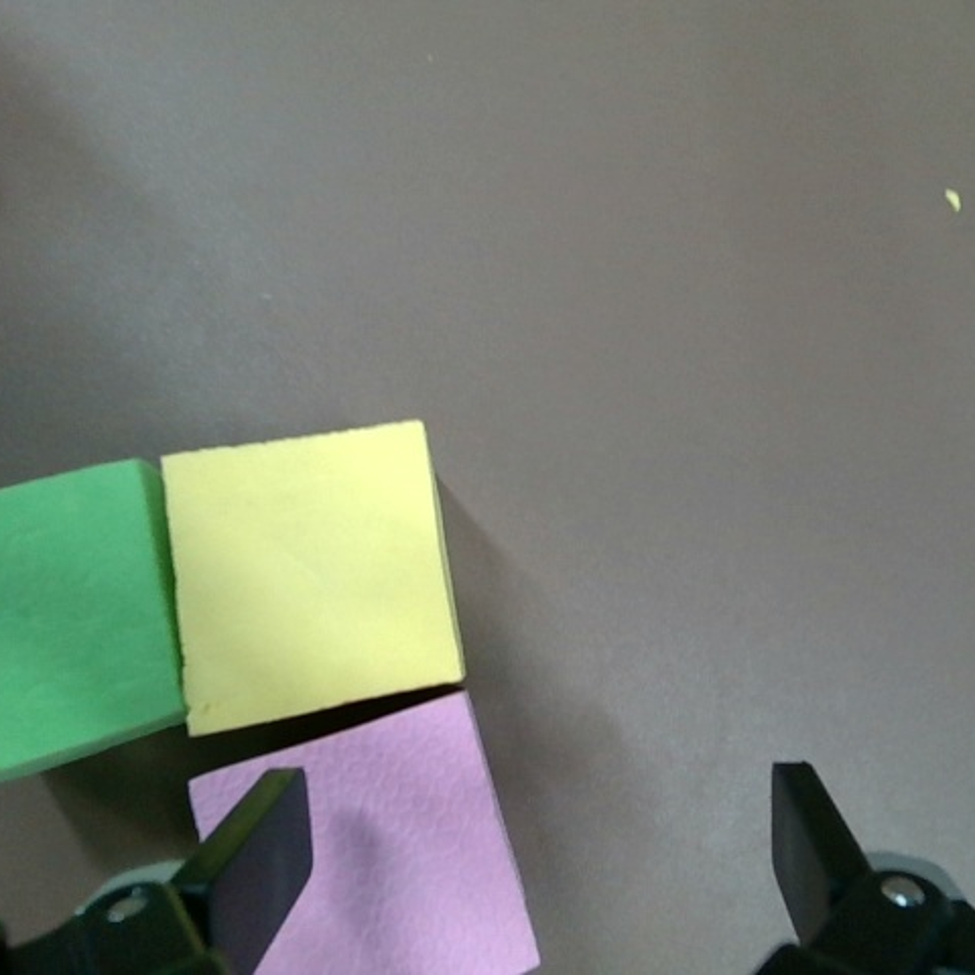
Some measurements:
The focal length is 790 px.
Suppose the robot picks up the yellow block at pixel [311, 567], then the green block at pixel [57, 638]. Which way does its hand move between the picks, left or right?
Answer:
Left.
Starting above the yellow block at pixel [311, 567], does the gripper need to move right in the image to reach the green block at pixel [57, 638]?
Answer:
No.
